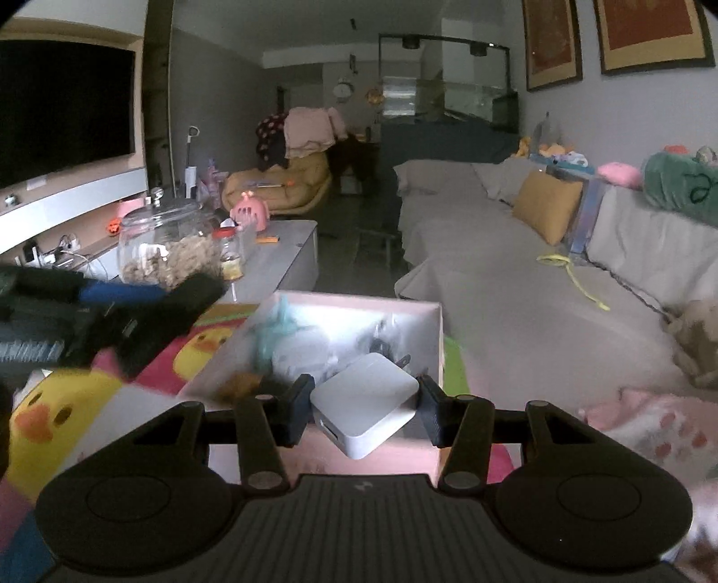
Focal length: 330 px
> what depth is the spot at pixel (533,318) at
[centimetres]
59.2 centimetres
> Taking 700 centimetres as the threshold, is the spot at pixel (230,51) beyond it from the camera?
no
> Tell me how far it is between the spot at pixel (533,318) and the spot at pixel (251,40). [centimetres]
458.5 centimetres
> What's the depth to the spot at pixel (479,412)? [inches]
3.4 inches
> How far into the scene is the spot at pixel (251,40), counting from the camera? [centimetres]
311.6 centimetres
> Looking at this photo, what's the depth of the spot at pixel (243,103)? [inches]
136.6 inches
